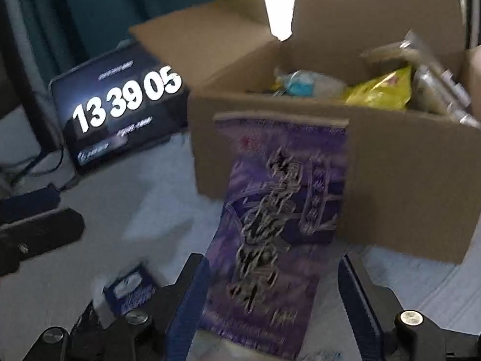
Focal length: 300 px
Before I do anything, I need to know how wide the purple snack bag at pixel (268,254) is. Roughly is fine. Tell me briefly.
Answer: About 9 cm across.
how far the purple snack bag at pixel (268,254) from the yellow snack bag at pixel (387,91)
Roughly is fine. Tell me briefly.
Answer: approx 19 cm
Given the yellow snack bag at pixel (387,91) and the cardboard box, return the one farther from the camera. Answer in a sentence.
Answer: The yellow snack bag is the farther one.
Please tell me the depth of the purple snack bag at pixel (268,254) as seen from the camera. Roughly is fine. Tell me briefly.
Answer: Depth: 22 cm.
